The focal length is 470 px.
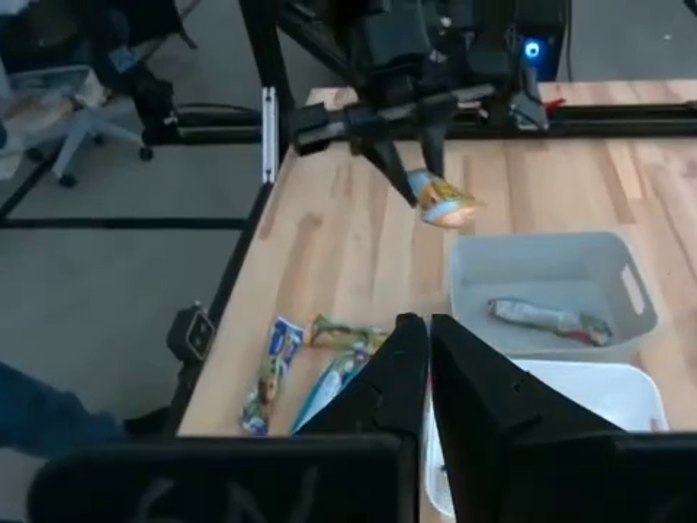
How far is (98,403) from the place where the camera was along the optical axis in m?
1.52

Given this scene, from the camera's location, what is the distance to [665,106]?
2.456ft

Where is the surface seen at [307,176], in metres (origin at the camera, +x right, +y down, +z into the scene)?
(-0.066, -0.139, 0.781)

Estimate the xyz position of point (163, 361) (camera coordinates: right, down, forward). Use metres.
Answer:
(-0.591, 0.320, 1.582)

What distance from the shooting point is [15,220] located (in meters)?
2.20

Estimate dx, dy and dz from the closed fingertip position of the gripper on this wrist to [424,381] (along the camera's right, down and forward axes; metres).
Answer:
(-0.009, 0.001, -0.035)

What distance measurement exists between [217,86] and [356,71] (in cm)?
268.6

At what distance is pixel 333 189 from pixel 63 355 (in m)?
1.37

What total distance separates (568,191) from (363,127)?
441mm

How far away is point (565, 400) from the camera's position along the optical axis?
2.54 inches

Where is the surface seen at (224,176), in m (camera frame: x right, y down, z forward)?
(-0.560, -0.388, 2.215)

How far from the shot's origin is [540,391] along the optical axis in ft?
0.22

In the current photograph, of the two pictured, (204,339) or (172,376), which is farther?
(172,376)

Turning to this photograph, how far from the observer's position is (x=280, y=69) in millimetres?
756

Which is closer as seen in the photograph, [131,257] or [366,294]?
[366,294]

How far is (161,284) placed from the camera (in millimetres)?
1813

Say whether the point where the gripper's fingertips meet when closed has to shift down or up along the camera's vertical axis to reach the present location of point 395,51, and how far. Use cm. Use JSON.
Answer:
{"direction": "up", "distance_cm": 16.3}

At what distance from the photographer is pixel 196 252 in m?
1.90

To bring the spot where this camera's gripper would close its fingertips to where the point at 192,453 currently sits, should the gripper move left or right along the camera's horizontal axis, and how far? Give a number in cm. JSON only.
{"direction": "left", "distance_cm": 3.2}

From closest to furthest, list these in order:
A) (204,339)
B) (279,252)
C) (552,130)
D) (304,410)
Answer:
(304,410) → (204,339) → (279,252) → (552,130)

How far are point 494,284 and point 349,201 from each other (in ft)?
0.87

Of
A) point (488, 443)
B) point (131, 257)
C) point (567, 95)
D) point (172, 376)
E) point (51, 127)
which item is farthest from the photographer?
point (51, 127)

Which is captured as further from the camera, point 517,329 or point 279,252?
point 279,252

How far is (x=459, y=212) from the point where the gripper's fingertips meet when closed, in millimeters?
200

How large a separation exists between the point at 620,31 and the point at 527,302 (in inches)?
118.24

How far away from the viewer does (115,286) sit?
6.029 ft

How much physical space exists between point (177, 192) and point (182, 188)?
0.108 ft
